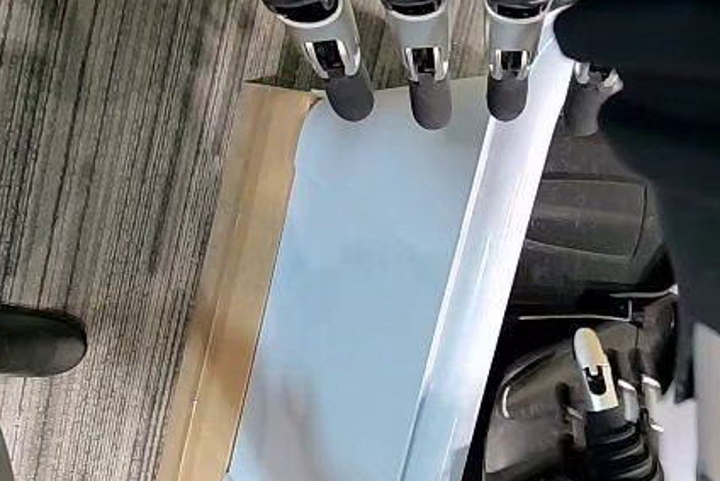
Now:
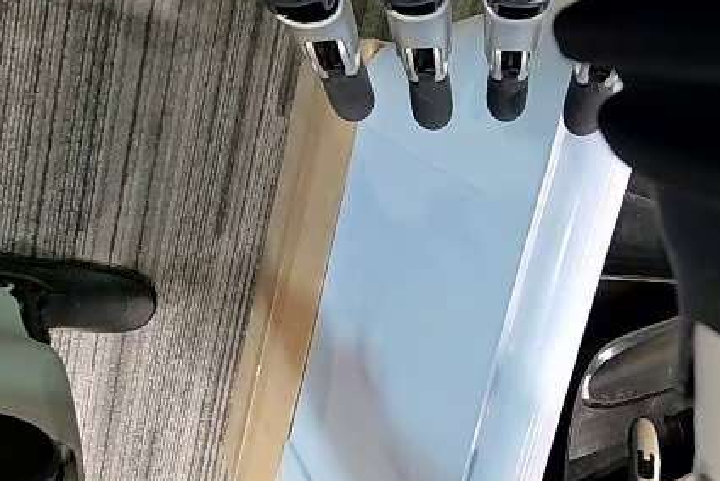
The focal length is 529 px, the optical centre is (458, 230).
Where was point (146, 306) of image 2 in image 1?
[77, 348]
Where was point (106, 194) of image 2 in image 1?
[35, 237]
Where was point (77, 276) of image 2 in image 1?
[5, 320]
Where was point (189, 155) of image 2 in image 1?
[122, 196]
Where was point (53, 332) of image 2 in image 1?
out of view
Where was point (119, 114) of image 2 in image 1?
[51, 158]
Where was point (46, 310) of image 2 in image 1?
out of view
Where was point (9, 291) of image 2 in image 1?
out of view
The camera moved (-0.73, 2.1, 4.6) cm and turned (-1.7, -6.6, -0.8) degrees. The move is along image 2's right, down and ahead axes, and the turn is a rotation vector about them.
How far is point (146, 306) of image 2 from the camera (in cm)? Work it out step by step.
Same point in image 1: (77, 348)
Lens distortion: small
Without the rotation = (77, 348) rotated by (1.7, 6.6, 0.8) degrees = (163, 319)
Disparity in x = 163 − 146 = 17 px
Pixels from centre = 163 − 458 = -295 px
Depth = (focal length × move right − pixels from centre × move ahead) / disparity = (529 × (-0.73) − (-295) × 4.6) / 17 = (-386.17 − (-1357)) / 17 = 970.83 / 17 = 57.1 cm
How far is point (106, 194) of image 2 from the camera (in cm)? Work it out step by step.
Same point in image 1: (35, 237)
Lens distortion: small
Without the rotation = (35, 237) rotated by (1.7, 6.6, 0.8) degrees = (127, 216)
Disparity in y = 216 − 194 = 22 px
Pixels from centre = 216 − 230 = -14 px
Depth = (focal length × move down − pixels from centre × move ahead) / disparity = (529 × 2.1 − (-14) × 4.6) / 22 = (1110.9 − (-64.4)) / 22 = 1175.3 / 22 = 53.4 cm
